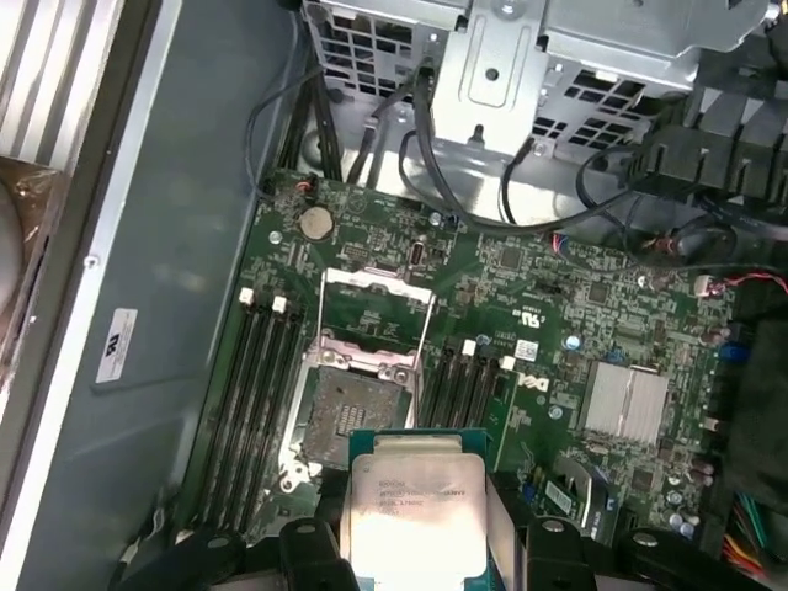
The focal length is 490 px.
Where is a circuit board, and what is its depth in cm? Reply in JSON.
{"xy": [526, 326], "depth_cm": 30.3}
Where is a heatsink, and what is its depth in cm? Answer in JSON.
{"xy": [624, 400], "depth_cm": 28.9}
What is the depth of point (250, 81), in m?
0.255
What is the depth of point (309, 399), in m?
0.299
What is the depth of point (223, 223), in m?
0.269
